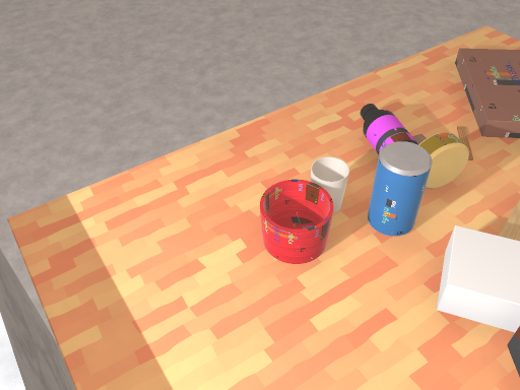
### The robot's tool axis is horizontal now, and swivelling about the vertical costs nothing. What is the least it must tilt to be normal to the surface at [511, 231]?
90°

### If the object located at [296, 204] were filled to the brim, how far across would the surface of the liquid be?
3.4 inches

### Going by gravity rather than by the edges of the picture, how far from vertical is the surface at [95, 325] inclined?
90°

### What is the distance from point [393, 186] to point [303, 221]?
5.7 inches

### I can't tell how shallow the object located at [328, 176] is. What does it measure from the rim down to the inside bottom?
2.5 inches

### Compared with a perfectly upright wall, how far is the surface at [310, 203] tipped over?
3°

